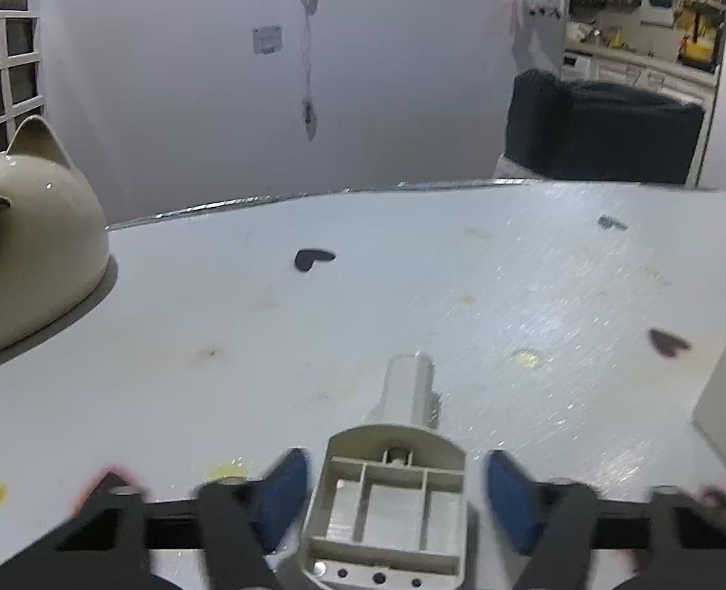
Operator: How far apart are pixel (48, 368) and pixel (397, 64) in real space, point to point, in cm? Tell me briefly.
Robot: 89.5cm or so.
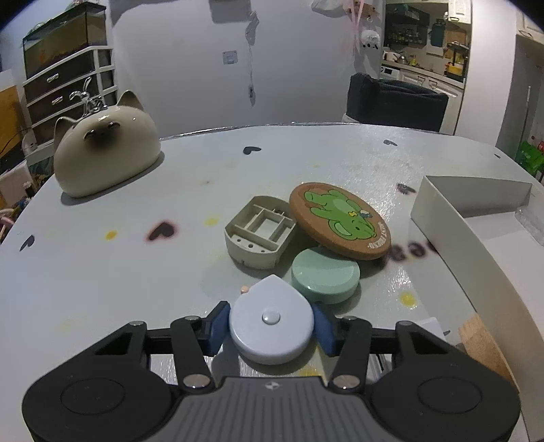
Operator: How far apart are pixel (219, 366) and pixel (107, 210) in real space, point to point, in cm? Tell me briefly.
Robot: 23.5cm or so.
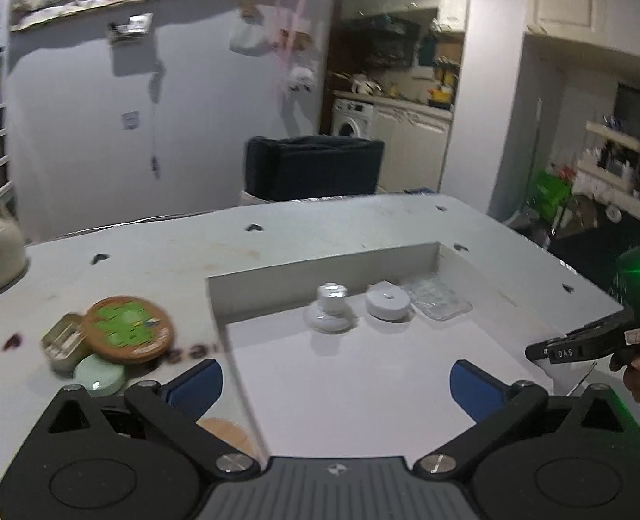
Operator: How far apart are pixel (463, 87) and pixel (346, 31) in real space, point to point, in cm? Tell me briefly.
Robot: 172.5cm or so.
